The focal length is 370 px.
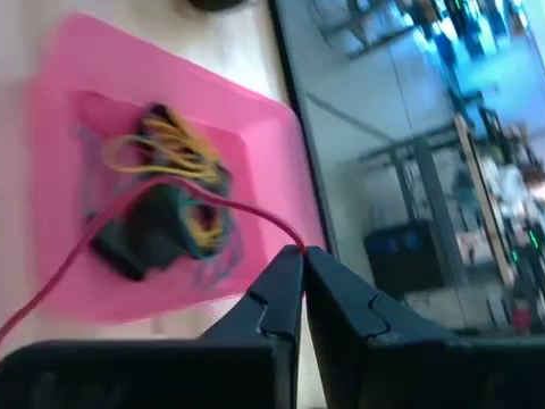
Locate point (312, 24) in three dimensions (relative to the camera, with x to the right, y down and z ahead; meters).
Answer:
(0.344, -1.538, 3.145)

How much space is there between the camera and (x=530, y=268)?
2.855 meters

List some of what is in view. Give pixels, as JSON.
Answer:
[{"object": "red rubber band", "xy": [236, 205]}]

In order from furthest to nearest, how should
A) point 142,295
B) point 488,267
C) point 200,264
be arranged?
1. point 488,267
2. point 200,264
3. point 142,295

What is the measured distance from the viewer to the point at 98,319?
25.0 cm

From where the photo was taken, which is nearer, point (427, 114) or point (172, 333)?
point (172, 333)

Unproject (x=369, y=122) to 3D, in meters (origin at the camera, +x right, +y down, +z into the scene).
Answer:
(0.943, -0.801, 3.591)

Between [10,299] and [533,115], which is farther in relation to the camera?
[533,115]

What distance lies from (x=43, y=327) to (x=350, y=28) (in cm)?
374.1

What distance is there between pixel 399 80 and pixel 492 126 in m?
0.979

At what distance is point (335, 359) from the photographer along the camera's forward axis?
78 mm

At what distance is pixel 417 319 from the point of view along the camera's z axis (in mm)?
66

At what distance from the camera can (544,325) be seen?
2644 millimetres

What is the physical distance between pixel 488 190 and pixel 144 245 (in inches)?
121.31

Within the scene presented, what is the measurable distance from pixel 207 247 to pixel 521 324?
3.433 metres

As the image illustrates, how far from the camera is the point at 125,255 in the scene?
25.8cm

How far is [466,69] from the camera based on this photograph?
3.373m

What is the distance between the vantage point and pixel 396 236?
2649 millimetres
